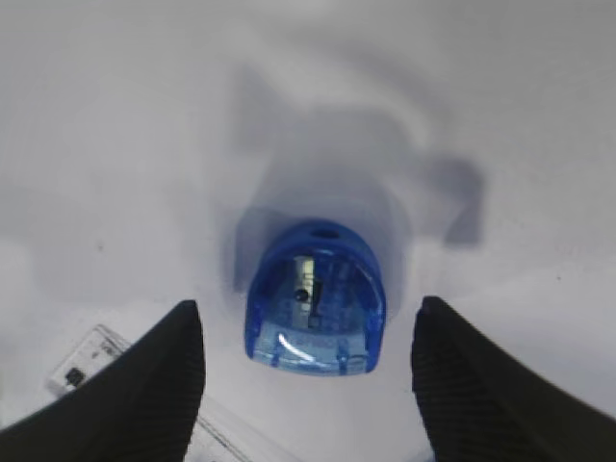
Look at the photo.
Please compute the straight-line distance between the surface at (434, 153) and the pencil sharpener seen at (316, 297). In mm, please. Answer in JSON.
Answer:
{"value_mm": 49}
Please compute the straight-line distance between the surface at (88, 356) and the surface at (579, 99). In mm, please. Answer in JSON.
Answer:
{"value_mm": 157}
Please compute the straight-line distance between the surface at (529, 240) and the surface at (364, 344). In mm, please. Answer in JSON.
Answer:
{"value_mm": 53}
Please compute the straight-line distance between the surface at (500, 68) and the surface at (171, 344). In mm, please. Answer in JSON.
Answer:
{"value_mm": 100}
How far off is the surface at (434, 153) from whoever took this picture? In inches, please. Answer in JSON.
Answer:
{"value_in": 4.9}
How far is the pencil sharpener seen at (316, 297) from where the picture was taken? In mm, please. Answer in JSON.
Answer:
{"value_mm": 121}
